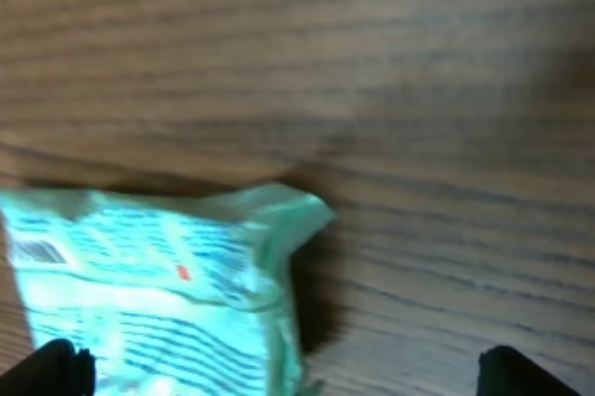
Which sideways move, left or right, gets the gripper away from the barcode at pixel 40,251?
Options: left | right
right
in the image, relative to the packet at pixel 151,273, is the barcode at pixel 40,251 left or right?
Options: right | left
left
